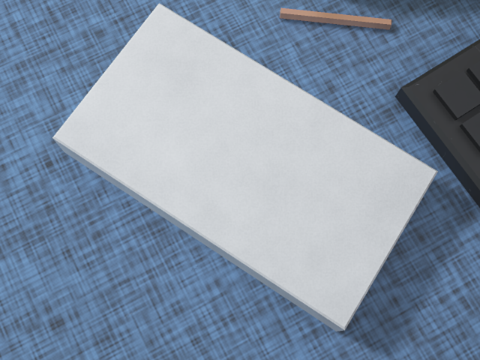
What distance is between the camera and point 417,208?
26.1cm

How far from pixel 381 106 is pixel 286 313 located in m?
0.10

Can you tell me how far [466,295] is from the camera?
25.2cm

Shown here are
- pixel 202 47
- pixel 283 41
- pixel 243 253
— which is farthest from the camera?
pixel 283 41

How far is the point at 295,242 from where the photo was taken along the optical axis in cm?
23.6

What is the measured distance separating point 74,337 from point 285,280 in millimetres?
90

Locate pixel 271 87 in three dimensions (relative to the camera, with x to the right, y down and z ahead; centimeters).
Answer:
(1.4, -3.9, 25.4)

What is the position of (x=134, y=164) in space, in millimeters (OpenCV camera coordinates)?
(-43, -6, 243)

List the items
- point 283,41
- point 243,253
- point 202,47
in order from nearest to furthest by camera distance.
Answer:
point 243,253 → point 202,47 → point 283,41

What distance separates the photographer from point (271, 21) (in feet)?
0.93

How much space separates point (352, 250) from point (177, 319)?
7.7 cm

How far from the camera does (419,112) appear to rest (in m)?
0.26

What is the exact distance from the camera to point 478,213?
0.858 ft

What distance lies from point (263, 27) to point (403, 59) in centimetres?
6.8

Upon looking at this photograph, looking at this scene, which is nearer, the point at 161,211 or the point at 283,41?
the point at 161,211

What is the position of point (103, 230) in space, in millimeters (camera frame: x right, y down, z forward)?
(-59, 22, 256)

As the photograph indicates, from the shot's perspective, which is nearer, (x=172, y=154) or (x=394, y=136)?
(x=172, y=154)

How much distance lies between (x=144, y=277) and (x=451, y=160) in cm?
14.2

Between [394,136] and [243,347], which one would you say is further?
[394,136]

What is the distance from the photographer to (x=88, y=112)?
24.9 cm

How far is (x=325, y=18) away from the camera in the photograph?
28.1 cm

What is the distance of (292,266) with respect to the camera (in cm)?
23.3

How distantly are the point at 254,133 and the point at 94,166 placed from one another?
68 millimetres
